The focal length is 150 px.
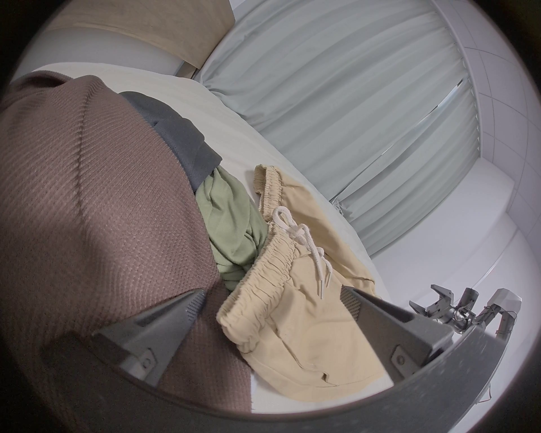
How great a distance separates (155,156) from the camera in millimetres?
73

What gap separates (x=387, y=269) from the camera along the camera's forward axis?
1.645 metres

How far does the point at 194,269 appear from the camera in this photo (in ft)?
0.247

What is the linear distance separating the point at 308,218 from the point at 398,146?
141.6cm

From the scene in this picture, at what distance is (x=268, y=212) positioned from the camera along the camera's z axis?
225mm

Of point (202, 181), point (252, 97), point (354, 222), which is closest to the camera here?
point (202, 181)

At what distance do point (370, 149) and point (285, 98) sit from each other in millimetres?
781

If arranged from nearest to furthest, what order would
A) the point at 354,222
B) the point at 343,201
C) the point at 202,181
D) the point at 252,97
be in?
the point at 202,181 → the point at 252,97 → the point at 343,201 → the point at 354,222

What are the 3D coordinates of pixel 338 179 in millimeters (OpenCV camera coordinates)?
(591, -324, 1177)

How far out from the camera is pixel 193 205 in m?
0.092

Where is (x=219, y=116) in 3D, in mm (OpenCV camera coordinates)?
(-179, -351, 435)

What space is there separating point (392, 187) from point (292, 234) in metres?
1.595

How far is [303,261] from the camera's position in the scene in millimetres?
143

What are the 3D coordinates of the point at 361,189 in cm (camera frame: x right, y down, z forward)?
(87.0, -25.7, 124.4)

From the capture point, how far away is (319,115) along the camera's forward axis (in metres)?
0.857

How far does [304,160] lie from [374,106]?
699mm

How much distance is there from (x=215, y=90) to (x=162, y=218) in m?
1.053

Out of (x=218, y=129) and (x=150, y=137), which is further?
(x=218, y=129)

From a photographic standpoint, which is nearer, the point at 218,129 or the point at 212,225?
the point at 212,225

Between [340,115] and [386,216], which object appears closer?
[340,115]

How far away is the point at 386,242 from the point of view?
1663 mm

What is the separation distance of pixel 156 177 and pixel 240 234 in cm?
7.4

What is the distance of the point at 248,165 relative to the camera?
1.052ft
